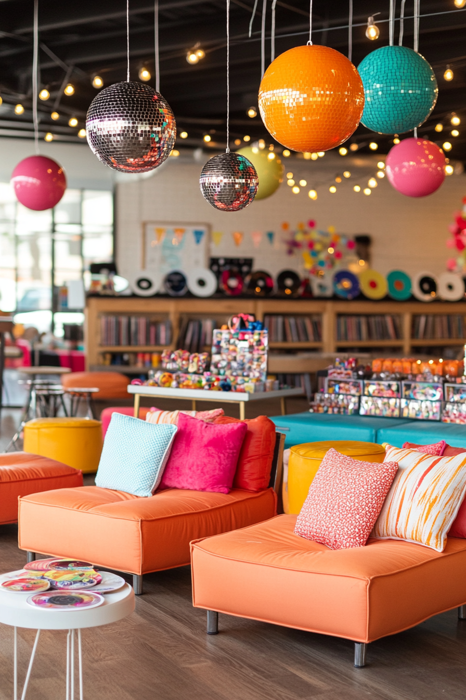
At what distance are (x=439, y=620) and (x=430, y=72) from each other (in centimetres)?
293

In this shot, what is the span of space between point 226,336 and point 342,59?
3298 millimetres

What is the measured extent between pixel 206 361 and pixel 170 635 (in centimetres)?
351

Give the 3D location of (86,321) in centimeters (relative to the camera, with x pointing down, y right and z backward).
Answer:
(-40, -204, -1116)

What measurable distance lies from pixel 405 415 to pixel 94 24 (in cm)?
483

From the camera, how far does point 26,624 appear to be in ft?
7.89

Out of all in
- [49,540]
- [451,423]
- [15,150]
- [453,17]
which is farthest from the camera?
[15,150]

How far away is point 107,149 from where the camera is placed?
3740mm

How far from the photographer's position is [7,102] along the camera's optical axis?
9281 mm

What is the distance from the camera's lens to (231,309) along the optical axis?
11.8m

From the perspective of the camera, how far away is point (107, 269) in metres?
12.0

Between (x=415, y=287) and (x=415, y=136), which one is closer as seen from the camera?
(x=415, y=136)

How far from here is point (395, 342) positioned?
41.8 ft

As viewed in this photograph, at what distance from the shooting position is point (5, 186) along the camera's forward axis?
506 inches

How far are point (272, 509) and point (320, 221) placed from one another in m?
9.18

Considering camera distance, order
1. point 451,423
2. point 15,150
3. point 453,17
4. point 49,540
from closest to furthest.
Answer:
point 49,540, point 451,423, point 453,17, point 15,150

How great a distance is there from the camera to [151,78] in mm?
9141

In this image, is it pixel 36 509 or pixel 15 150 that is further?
pixel 15 150

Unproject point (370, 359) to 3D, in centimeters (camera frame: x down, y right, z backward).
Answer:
(12, 188, -1098)

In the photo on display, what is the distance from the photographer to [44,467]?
16.8 ft

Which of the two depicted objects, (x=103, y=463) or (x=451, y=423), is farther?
(x=451, y=423)

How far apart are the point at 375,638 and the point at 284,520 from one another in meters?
0.92

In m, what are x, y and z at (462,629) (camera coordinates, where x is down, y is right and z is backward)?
(1.24, 1.02, -3.57)
